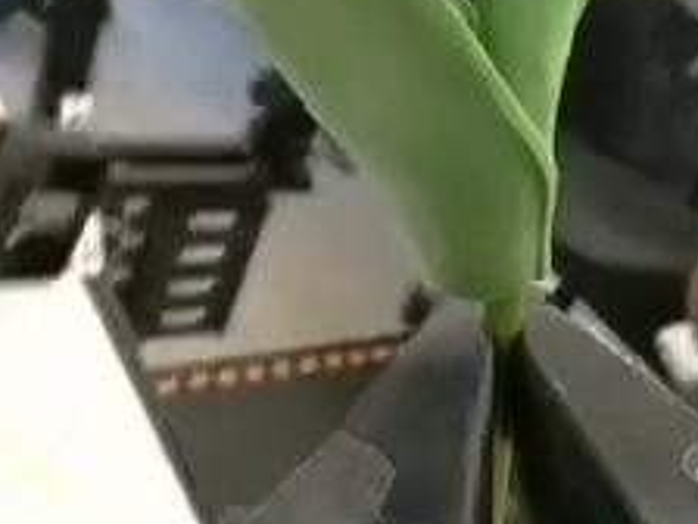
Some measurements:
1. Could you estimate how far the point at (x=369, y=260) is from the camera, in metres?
2.580 metres
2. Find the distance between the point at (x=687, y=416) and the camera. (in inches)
3.0 inches
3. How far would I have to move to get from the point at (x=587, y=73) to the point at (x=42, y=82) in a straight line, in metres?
1.834 metres
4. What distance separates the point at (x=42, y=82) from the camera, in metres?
0.843 metres
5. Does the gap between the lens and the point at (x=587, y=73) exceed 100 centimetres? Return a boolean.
true
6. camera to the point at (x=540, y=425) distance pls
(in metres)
0.085 metres
